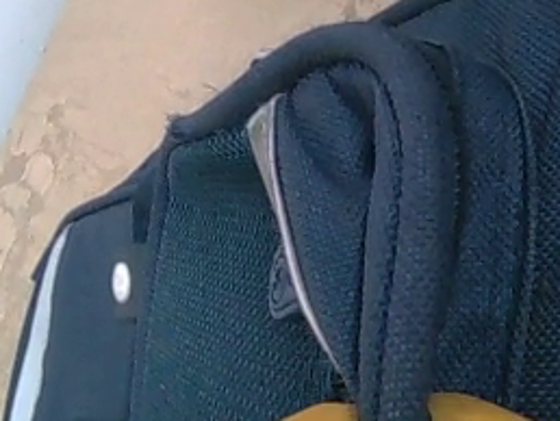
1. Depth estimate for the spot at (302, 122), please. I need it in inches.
4.5 inches
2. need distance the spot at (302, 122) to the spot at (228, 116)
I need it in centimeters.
2.8 centimeters
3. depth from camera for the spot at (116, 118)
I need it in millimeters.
560 millimeters
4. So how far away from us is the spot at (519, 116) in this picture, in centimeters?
10.9 centimeters
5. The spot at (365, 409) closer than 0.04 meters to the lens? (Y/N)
N
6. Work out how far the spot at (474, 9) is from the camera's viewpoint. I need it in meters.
0.125 meters
